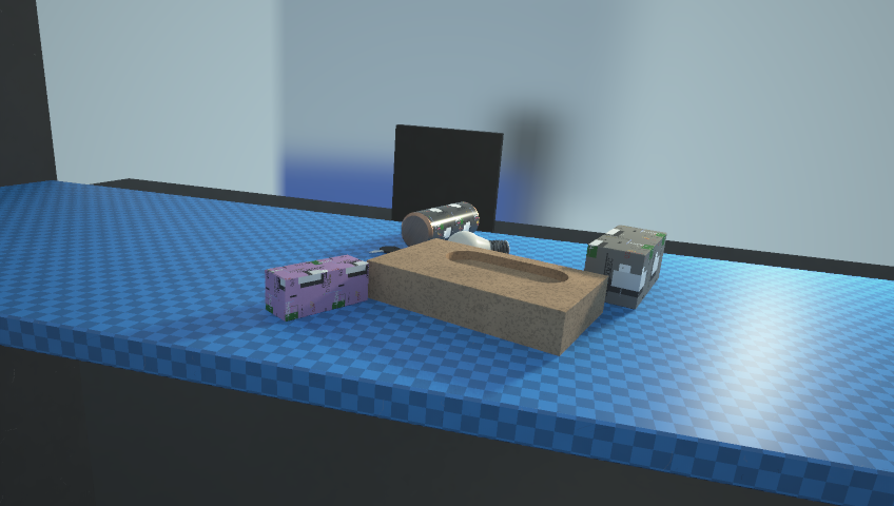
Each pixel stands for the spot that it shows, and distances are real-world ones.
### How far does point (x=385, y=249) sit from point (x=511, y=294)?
Around 28.8 cm

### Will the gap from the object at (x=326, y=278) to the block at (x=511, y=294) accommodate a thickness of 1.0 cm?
Nope

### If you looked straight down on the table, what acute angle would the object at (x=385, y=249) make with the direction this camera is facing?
Around 48 degrees

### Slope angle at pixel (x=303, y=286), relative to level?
Around 90 degrees

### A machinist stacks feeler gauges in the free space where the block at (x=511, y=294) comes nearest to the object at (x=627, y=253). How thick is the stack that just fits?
Around 3.0 cm

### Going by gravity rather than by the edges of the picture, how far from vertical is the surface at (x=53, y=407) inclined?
Around 0 degrees

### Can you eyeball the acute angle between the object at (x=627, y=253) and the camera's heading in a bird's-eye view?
Around 29 degrees

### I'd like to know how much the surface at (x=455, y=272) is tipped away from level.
Around 0 degrees

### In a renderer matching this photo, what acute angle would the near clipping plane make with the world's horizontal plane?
Around 75 degrees

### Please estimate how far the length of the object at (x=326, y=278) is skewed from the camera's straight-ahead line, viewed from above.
Around 43 degrees

